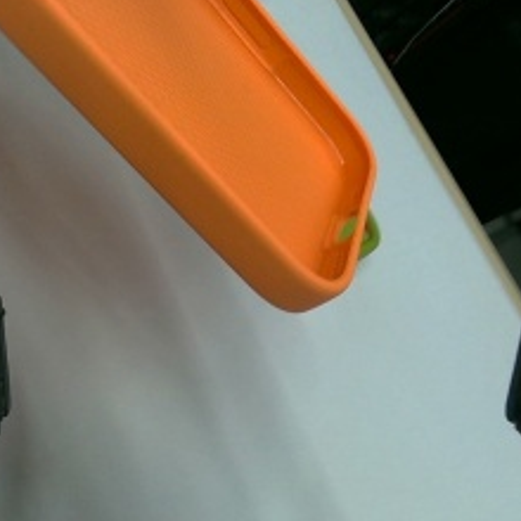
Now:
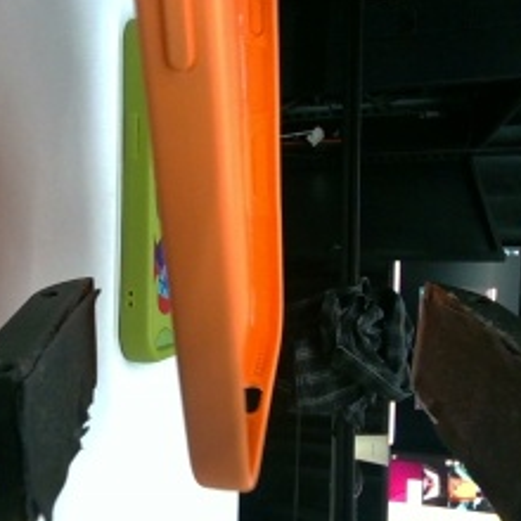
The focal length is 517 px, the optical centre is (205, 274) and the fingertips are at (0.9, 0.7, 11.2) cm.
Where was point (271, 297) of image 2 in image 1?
[351, 135]
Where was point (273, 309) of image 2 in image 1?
[358, 144]
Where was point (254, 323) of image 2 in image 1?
[344, 161]
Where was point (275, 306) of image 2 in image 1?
[361, 141]
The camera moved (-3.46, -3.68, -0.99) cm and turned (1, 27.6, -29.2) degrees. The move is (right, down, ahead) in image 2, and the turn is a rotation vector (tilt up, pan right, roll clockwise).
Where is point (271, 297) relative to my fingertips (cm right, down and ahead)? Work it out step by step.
Same point in image 1: (351, 135)
Lens distortion: small
With the camera's turn undone = (351, 135) rotated by (-1, -27.6, 29.2) degrees = (152, 174)
Shift in y = 174 - 297 = -123 px
Pixels from centre = 174 - 274 = -100 px
Depth = (focal length * move down - pixels from centre * move ahead) / shift = (517 * (-3.68) - (-100) * (-0.99)) / (-123) = (-1902.56 - 99) / (-123) = -2001.56 / (-123) = 16.3 cm
Right of the camera = (x - centre x) * depth / focal length = (271 - 205) * 16.3 / 517 = 2.1 cm
Down from the camera = (y - centre y) * depth / focal length = (297 - 274) * 16.3 / 517 = 0.7 cm
From the fingertips = (right, down, depth) - fingertips = (2.1, 0.7, 16.3) - (0.9, 0.7, 11.2) = (1.2, 0.0, 5.1) cm
If I closed now, would that point be between the fingertips? no
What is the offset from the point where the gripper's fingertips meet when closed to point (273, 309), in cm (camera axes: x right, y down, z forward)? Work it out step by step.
Same point in image 1: (358, 144)
Lens distortion: small
With the camera's turn undone = (358, 144) rotated by (-1, -27.6, 29.2) degrees = (154, 185)
Shift in y = 185 - 309 = -124 px
Pixels from centre = 185 - 274 = -89 px
Depth = (focal length * move down - pixels from centre * move ahead) / shift = (517 * (-3.68) - (-89) * (-0.99)) / (-124) = (-1902.56 - 88.11) / (-124) = -1990.67 / (-124) = 16.1 cm
Right of the camera = (x - centre x) * depth / focal length = (273 - 205) * 16.1 / 517 = 2.1 cm
Down from the camera = (y - centre y) * depth / focal length = (309 - 274) * 16.1 / 517 = 1.1 cm
From the fingertips = (right, down, depth) - fingertips = (2.1, 1.1, 16.1) - (0.9, 0.7, 11.2) = (1.2, 0.4, 4.9) cm
If I closed now, would that point be between the fingertips? no
